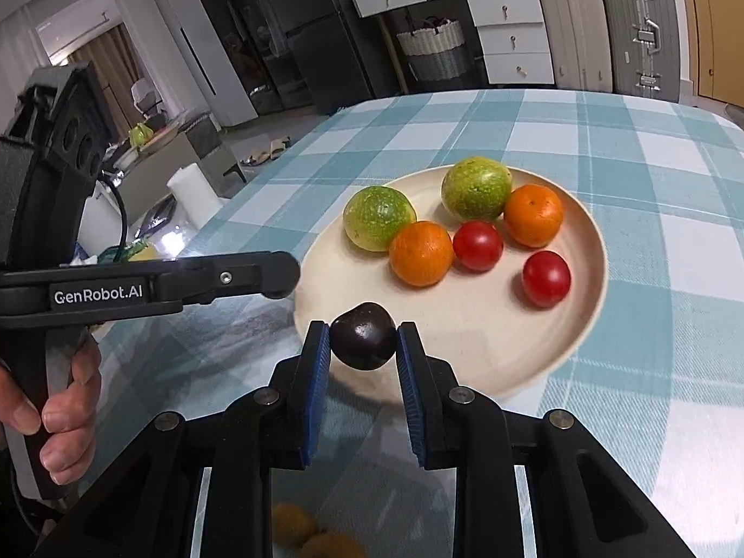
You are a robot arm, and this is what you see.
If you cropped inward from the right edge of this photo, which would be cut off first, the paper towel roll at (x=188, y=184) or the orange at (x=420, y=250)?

the orange

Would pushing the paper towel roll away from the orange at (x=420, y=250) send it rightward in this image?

no

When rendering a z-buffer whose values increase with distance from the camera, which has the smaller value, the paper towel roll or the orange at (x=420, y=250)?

the orange

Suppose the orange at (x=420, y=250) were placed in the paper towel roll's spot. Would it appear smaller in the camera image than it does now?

yes

